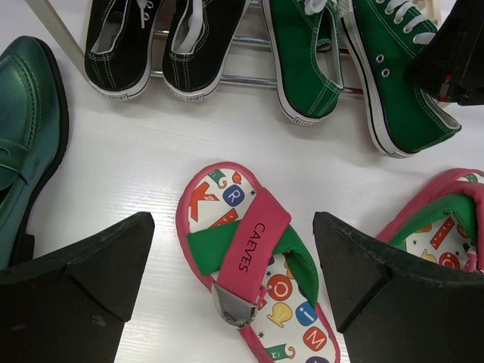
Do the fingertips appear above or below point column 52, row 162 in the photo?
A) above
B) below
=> B
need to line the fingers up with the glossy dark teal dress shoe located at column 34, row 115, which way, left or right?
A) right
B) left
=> B
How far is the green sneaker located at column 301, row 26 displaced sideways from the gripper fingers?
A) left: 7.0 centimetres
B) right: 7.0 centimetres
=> B
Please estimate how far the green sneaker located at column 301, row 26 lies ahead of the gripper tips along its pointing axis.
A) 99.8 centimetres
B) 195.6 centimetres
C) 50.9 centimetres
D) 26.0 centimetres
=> D
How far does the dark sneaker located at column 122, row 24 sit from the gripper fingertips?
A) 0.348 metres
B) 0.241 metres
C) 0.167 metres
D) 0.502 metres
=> B
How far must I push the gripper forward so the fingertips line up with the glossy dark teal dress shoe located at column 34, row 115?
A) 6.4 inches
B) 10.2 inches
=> A
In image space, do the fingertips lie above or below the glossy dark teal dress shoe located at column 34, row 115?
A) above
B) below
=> B
